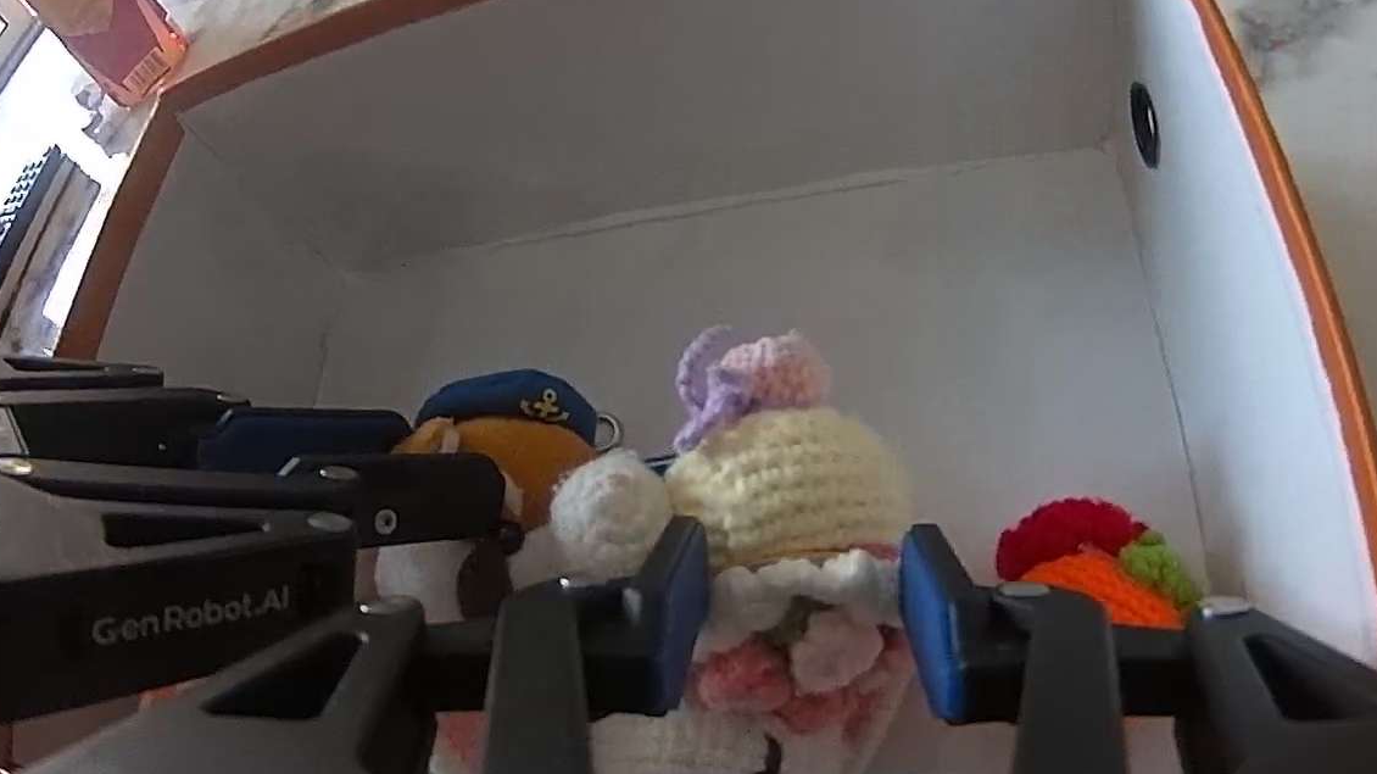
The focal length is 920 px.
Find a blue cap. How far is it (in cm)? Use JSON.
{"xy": [525, 396], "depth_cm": 21.7}
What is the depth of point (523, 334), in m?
0.296
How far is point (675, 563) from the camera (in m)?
0.118
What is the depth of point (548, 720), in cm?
6.9
